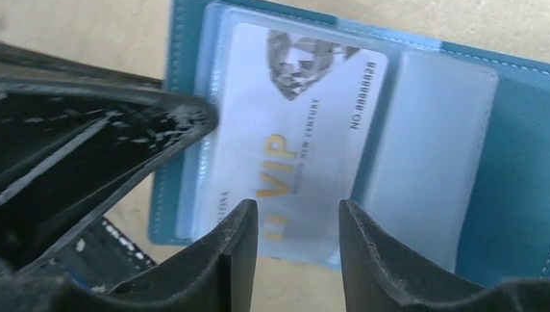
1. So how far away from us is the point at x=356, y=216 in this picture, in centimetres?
12.2 cm, roughly.
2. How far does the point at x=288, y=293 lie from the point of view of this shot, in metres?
Depth: 0.205 m.
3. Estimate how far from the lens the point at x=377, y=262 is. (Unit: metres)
0.087 m or so.
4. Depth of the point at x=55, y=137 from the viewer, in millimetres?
About 130 mm from the camera.
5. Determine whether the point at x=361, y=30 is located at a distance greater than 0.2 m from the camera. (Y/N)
N.
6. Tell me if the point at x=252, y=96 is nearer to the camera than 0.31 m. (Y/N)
Y.
